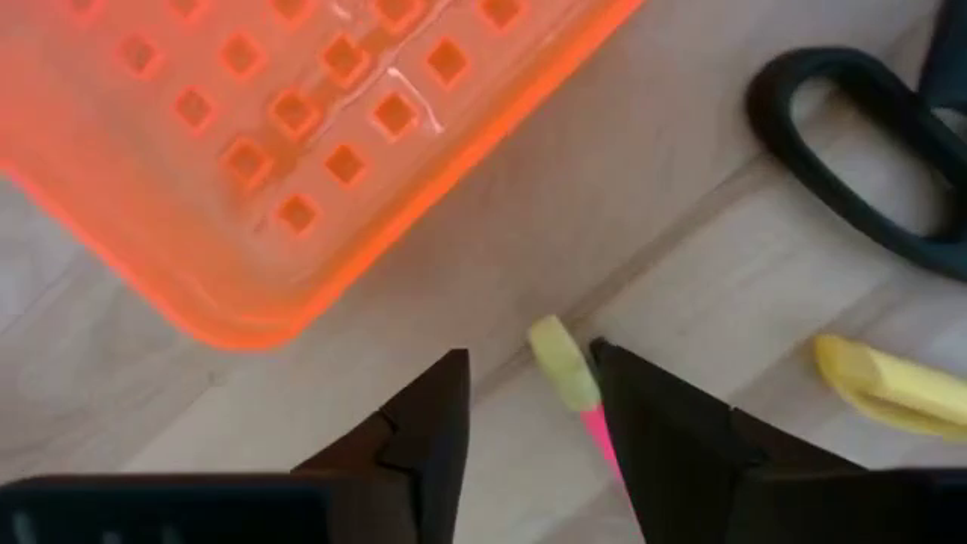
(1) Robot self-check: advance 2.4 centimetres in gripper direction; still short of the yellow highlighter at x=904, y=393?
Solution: no
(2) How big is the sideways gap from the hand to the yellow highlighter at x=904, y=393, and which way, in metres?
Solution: right: 0.099
